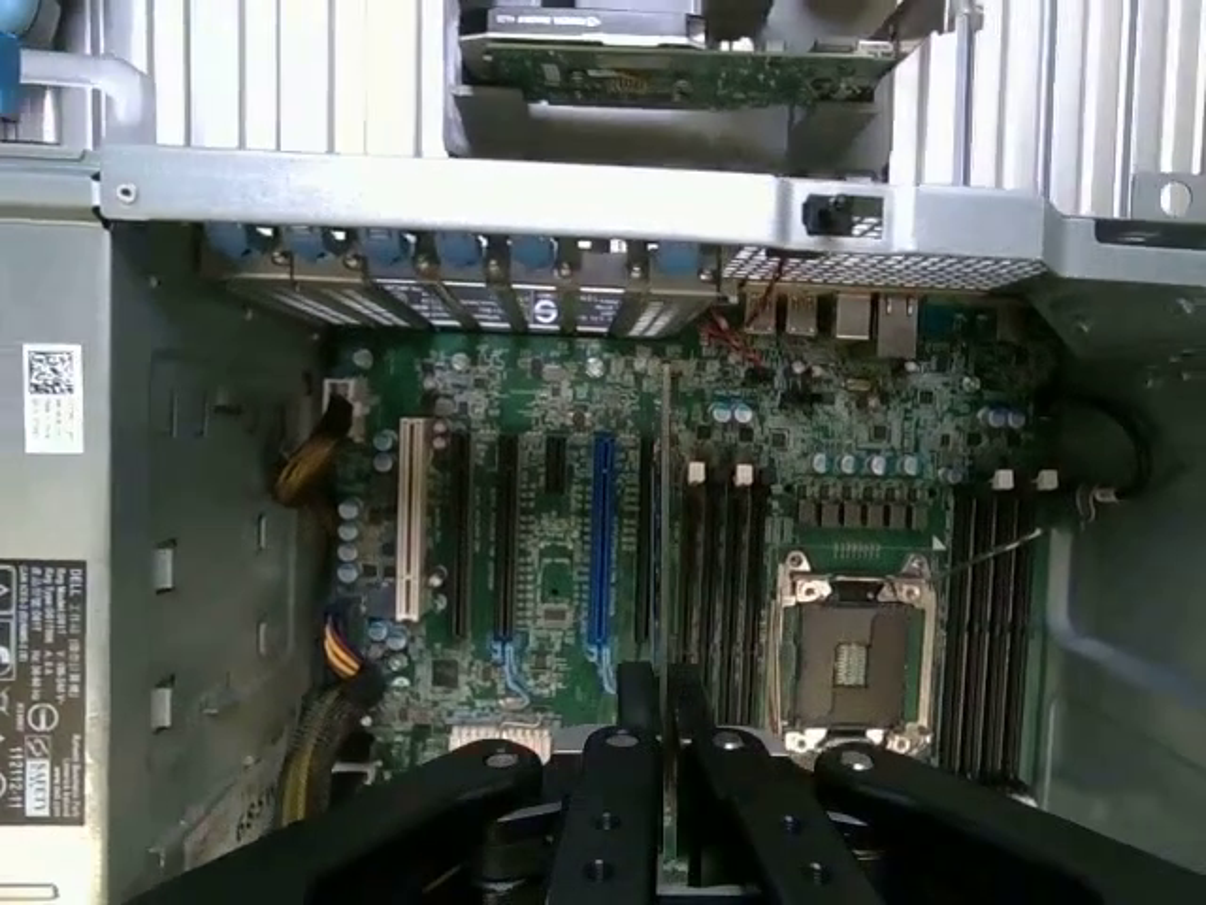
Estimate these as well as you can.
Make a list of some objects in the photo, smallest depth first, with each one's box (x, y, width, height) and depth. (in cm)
1. black cable bundle: [277, 666, 109, 160], 25.0 cm
2. black cable bundle: [271, 394, 83, 115], 25.5 cm
3. green circuit board: [484, 40, 415, 69], 28.3 cm
4. white pci slot: [396, 419, 36, 203], 31.0 cm
5. black ram slot: [448, 432, 25, 207], 31.7 cm
6. black ram slot: [494, 436, 26, 207], 32.0 cm
7. blue expansion slot: [586, 434, 30, 224], 32.0 cm
8. black ram slot: [545, 436, 24, 60], 32.1 cm
9. black ram slot: [635, 437, 25, 212], 32.6 cm
10. black ram slot: [699, 479, 28, 228], 33.1 cm
11. black ram slot: [673, 485, 34, 179], 33.1 cm
12. green circuit board: [332, 304, 721, 465], 33.2 cm
13. black ram slot: [714, 485, 36, 239], 33.2 cm
14. black ram slot: [737, 481, 41, 245], 33.3 cm
15. black ram slot: [982, 494, 37, 287], 33.6 cm
16. black ram slot: [1002, 498, 34, 283], 33.7 cm
17. black ram slot: [938, 492, 38, 279], 33.9 cm
18. black ram slot: [961, 496, 38, 281], 33.9 cm

